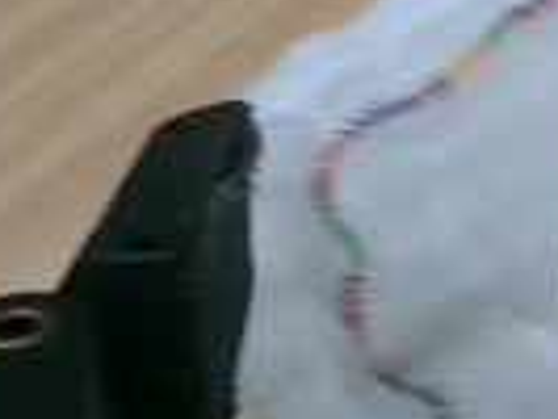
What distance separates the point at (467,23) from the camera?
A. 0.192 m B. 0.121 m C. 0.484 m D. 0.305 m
A

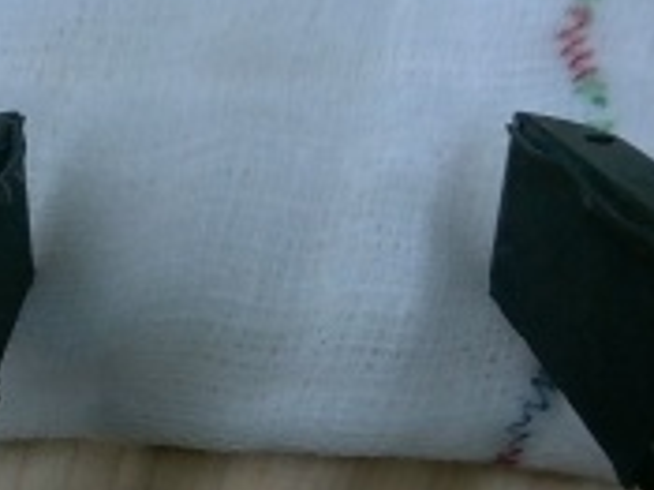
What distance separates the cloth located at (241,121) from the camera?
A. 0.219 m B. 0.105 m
B

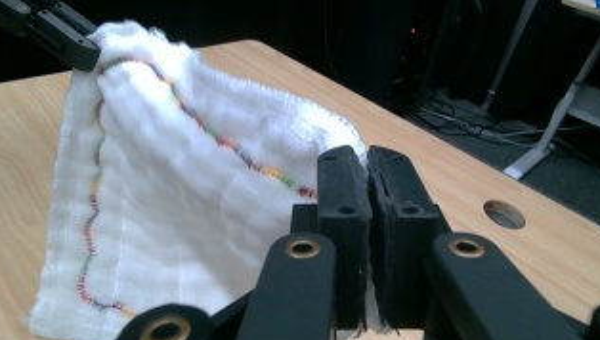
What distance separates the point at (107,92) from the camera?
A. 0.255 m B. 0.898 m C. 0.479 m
A

